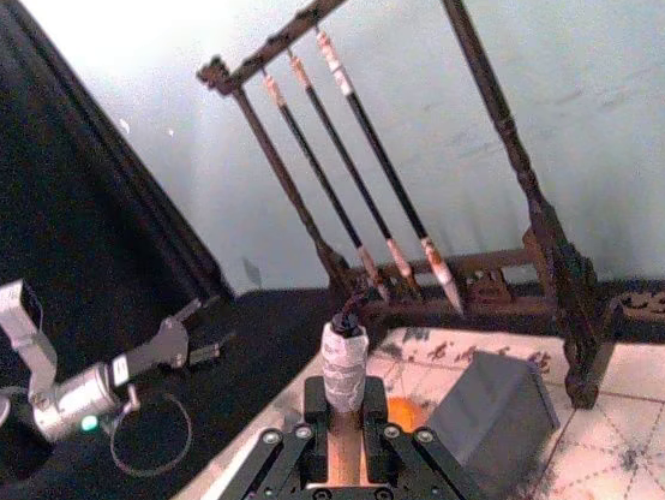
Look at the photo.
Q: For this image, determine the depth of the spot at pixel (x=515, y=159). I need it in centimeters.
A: Approximately 32.2 cm.
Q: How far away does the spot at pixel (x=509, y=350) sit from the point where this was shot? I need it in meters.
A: Approximately 0.437 m.
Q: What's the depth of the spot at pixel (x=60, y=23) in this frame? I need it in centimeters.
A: Approximately 91.4 cm.
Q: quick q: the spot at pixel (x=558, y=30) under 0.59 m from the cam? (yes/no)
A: Yes.
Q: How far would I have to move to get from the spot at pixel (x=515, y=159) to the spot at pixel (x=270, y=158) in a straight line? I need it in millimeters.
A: Approximately 258 mm.
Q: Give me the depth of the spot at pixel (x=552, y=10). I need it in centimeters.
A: Approximately 35.6 cm.
